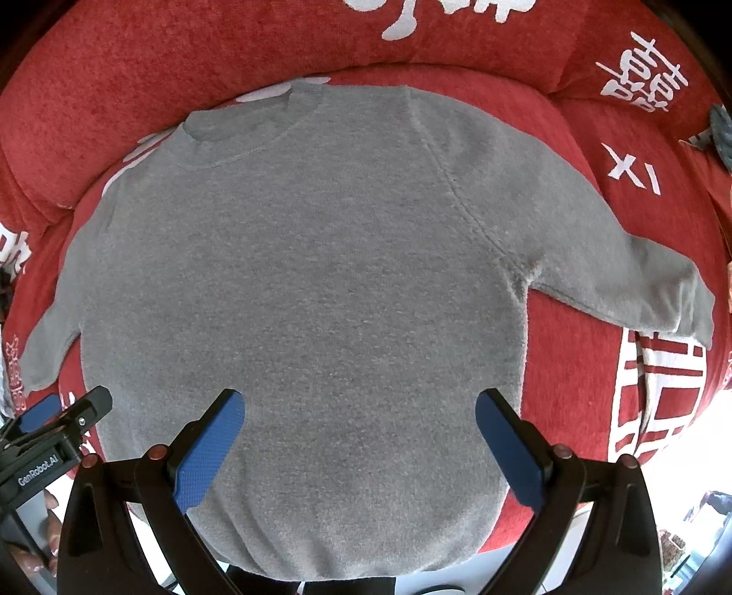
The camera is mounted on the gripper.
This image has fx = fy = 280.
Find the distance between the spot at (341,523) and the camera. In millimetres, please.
168mm.
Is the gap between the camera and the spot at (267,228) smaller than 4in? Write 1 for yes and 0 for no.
0
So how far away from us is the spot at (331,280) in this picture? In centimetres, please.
18.8cm.
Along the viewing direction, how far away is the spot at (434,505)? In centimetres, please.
16.4cm.
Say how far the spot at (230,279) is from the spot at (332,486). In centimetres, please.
16.8cm.
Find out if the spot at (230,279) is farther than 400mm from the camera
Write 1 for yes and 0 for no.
0
